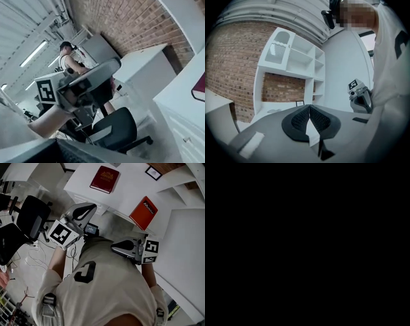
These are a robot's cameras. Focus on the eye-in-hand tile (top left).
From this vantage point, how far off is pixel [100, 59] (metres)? 2.65 m
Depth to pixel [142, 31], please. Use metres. 1.41 m
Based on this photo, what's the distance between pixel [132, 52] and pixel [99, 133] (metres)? 1.64 m
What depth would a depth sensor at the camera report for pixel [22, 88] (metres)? 3.72 m
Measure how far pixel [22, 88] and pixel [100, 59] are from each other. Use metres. 3.39 m
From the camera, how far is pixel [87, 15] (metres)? 2.36 m
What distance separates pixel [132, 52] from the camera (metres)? 2.08 m
